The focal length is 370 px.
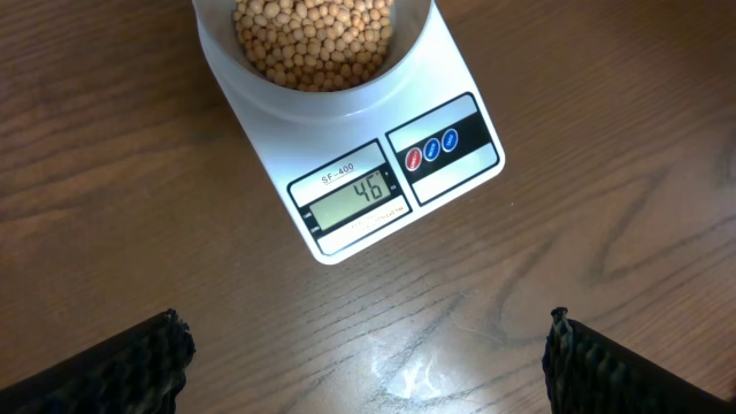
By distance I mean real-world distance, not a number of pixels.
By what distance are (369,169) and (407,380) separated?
155mm

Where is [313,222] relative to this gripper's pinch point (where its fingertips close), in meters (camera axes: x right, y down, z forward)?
(-0.037, -0.024, 0.148)

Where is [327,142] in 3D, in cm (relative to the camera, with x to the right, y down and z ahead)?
(-2.8, -4.2, 24.0)

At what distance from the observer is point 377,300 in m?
0.268

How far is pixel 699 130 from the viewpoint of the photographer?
1.002 ft

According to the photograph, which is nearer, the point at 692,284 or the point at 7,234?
the point at 7,234

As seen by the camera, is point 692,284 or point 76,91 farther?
point 692,284

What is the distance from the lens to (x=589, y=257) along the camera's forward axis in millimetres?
291

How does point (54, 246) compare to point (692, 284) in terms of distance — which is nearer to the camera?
point (54, 246)

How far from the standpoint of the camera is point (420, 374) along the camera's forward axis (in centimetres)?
27.2

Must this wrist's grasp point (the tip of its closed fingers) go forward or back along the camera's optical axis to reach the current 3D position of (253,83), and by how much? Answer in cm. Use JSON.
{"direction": "forward", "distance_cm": 8.9}

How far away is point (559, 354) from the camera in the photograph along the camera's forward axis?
0.302 feet

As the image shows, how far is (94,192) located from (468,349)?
0.280 m

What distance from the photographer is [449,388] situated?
0.903 ft

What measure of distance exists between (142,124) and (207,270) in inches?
4.19

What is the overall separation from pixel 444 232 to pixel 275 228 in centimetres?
12.1

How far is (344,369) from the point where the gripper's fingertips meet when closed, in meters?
0.188

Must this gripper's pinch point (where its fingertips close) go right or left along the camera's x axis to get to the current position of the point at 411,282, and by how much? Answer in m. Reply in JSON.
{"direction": "right", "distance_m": 0.030}

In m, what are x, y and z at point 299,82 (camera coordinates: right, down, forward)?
(-0.041, -0.072, 0.215)

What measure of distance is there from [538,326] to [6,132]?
1.277ft

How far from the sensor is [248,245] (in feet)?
0.839

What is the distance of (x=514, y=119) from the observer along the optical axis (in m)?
0.283

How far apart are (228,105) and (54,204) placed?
0.419 ft

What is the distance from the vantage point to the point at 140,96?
0.246 metres

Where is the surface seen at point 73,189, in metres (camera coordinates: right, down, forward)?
(-0.194, -0.012, 0.240)
